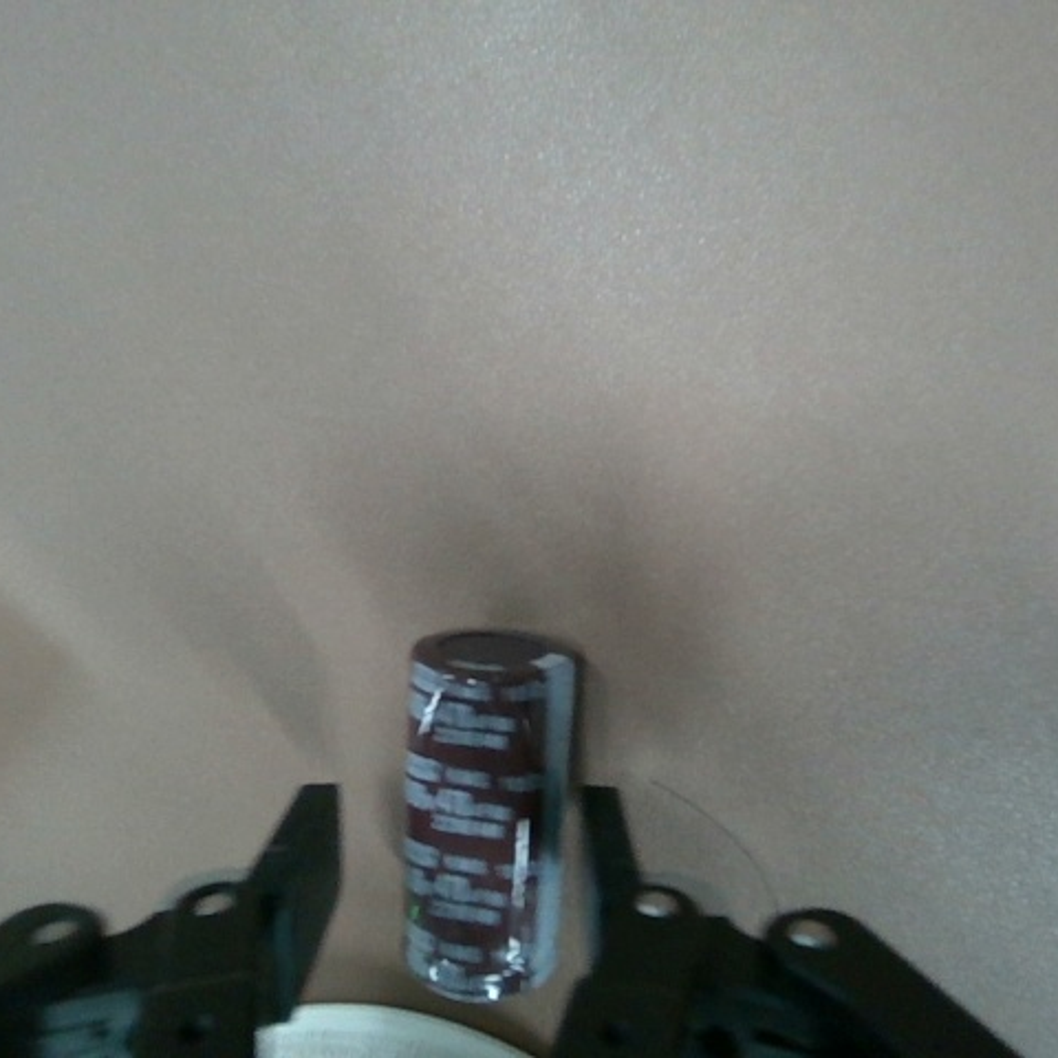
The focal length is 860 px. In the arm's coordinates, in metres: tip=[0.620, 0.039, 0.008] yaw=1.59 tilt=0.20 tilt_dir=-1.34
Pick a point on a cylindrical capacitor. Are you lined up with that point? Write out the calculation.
Cylindrical capacitor: pixel (483, 810)
Where the gripper would land: (455, 861)
Gap right in the picture ≈ 0.009 m
Gap up in the picture ≈ 0.018 m
Picture right, in the arm's axes = (cos(yaw), sin(yaw)) = (cos(1.59), sin(1.59)) = (-0.019, 1.000)
Picture up, in the arm's axes = (-sin(yaw), cos(yaw)) = (-1.000, -0.019)
Move = gap right * picture right + gap up * picture up = 0.009 * (-0.019, 1.000) + 0.018 * (-1.000, -0.019) = (-0.018, 0.009) m
Target = tip + move = (0.620, 0.039) + (-0.018, 0.009) = (0.602, 0.048) m
Distance to move = sqrt((-0.018)^2 + 0.009^2) = 0.02012 m
Lined up (within 0.02 m)? 0.02012 >= 0.02, so no
